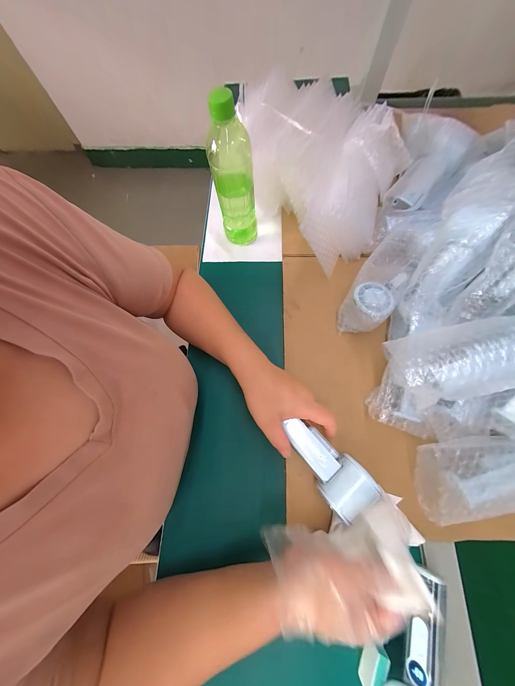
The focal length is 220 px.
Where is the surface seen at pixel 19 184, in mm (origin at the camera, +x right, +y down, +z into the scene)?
(-182, -121, 167)

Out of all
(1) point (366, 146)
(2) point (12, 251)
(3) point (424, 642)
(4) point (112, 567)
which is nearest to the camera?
(2) point (12, 251)

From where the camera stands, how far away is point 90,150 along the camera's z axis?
126.8cm

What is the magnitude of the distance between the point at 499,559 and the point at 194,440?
1.348 metres

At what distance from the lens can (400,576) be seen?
193 millimetres

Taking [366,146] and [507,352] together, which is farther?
[366,146]

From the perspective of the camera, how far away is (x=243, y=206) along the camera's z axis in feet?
1.259

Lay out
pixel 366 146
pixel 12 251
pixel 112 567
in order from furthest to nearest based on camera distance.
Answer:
pixel 366 146 → pixel 112 567 → pixel 12 251

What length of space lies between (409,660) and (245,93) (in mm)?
760

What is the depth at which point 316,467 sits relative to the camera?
0.277m

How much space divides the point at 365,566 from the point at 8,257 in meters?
0.400

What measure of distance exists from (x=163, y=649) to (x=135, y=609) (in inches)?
1.92

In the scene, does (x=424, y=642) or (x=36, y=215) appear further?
(x=424, y=642)

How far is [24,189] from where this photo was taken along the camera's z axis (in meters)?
0.169

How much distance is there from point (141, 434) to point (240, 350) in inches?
5.76

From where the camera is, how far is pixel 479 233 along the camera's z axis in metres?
0.268

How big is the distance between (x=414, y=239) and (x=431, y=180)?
0.357 feet

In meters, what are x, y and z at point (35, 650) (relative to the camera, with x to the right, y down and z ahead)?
(-0.156, 0.216, 0.154)

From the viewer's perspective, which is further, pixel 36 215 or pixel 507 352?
pixel 507 352

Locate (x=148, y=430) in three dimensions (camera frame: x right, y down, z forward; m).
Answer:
(-0.110, 0.089, 0.221)

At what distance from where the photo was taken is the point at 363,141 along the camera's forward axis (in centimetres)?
31.5

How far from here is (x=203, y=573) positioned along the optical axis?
0.263m

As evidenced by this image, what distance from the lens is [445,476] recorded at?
0.251m
